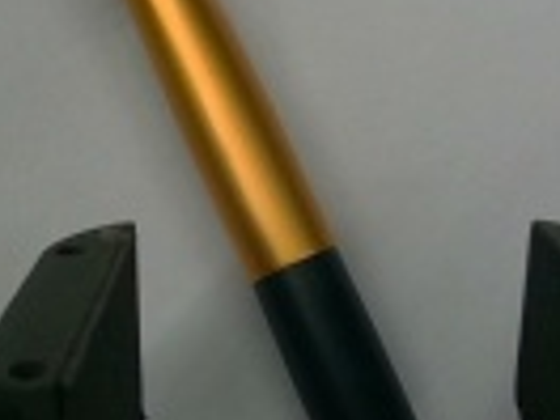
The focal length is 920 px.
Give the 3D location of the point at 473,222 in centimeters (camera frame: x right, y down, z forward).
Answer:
(2.7, 0.2, 13.0)

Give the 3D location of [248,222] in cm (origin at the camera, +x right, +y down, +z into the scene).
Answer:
(-0.4, 0.2, 12.2)

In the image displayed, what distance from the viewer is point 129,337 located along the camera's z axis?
9.4 centimetres

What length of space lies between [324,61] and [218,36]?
0.057 feet

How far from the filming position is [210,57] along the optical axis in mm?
124

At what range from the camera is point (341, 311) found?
0.121 m

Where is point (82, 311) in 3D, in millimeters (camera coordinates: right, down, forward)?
(-17, 9, 80)

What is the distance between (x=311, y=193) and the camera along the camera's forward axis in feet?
0.430

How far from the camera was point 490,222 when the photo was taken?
13.0cm

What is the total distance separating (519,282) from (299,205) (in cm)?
3.3

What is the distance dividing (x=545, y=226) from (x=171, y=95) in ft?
0.179

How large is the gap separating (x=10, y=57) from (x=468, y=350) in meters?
0.078

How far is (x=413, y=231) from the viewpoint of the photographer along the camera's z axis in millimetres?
130

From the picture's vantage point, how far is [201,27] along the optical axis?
0.125 metres

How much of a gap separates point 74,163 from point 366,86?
43 mm

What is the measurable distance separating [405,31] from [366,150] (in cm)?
1.9

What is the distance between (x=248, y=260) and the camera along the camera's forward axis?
0.403ft

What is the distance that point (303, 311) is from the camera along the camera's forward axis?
0.395 ft
